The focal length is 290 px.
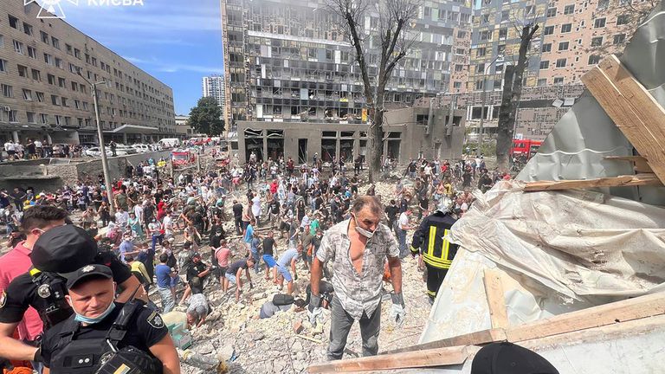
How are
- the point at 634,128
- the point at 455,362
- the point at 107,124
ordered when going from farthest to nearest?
1. the point at 107,124
2. the point at 634,128
3. the point at 455,362

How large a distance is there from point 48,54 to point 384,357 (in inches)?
2064

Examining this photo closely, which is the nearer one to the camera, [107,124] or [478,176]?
[478,176]

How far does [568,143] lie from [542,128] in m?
48.2

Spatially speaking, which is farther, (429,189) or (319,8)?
(319,8)

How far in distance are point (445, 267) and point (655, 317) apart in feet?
8.02

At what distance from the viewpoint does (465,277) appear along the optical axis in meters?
3.01

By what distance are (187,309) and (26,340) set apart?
13.8ft

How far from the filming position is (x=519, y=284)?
2.75 metres

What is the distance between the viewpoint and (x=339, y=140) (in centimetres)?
2781

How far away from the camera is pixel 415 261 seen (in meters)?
7.66

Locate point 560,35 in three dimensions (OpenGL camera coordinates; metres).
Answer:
(34.58, 23.03, -44.53)

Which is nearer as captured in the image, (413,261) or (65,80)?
(413,261)

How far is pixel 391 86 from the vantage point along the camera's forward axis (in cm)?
4591

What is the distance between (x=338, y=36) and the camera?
1687 inches

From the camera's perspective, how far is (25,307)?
2.23 m

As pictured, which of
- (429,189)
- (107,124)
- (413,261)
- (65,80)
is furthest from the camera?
(107,124)

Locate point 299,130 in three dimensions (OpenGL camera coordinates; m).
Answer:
(-2.98, 5.08, -26.30)

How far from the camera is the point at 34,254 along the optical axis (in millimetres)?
2051

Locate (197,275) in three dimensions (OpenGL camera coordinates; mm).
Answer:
(-3027, -1995, -6605)

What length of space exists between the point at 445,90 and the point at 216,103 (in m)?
47.6

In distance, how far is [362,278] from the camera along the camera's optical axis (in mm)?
2973

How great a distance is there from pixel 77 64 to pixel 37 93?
35.5ft
